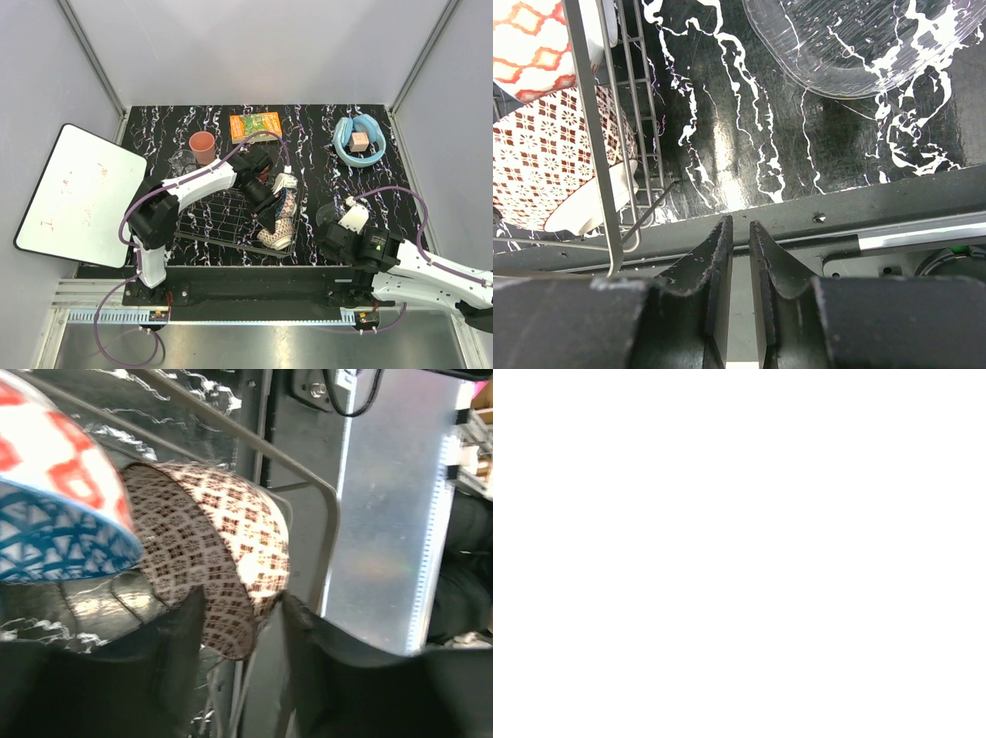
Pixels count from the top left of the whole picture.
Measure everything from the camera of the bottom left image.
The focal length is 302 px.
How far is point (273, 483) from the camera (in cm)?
30.4
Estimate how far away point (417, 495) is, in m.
0.545
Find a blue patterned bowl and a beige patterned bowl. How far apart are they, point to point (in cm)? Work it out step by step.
Blue patterned bowl: at (55, 522), depth ≈ 15.5 cm
Beige patterned bowl: at (232, 546), depth ≈ 11.6 cm
Offset in the image plane ≈ 9.5 cm
Depth offset = 15.5 - 11.6 = 3.9 cm
Distance = √(offset in the image plane² + depth offset²) = √(9.5² + 3.9²) = 10.3 cm
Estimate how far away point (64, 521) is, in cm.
15.5
